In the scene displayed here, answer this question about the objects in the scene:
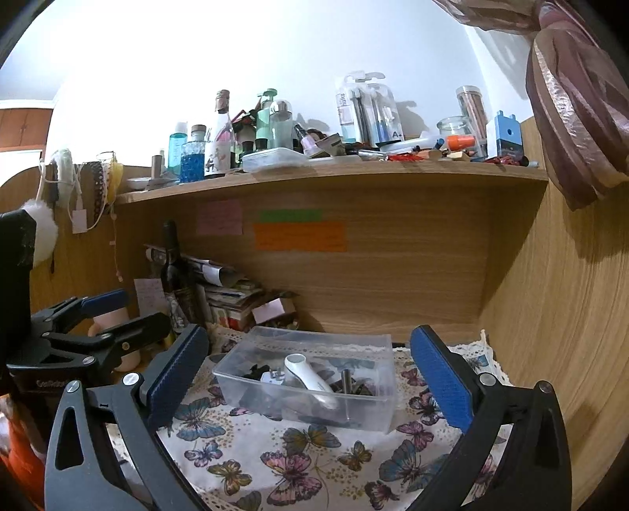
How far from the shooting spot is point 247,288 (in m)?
0.53

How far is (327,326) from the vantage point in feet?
1.81

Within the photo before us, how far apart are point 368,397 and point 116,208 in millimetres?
588

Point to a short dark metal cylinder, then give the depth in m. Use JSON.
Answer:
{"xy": [346, 379], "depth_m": 0.353}

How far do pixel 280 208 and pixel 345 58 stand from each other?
0.41 m

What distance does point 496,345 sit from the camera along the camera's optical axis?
1.077ft

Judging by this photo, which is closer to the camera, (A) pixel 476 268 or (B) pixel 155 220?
(A) pixel 476 268

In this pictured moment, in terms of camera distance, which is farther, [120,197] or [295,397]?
[120,197]

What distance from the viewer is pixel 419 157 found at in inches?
9.51

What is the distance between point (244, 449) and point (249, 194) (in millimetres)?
501

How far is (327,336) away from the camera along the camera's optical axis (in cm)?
42.2

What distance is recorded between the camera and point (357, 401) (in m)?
0.26

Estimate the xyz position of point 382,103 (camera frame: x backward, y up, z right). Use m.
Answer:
(-0.382, 0.304, 0.144)

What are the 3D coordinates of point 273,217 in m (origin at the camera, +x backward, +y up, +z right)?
(-0.532, 0.096, -0.077)

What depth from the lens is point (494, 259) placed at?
1.234 feet

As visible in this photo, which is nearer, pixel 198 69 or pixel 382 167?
pixel 382 167

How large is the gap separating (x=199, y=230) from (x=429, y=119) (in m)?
0.62

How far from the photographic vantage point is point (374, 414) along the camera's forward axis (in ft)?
0.84
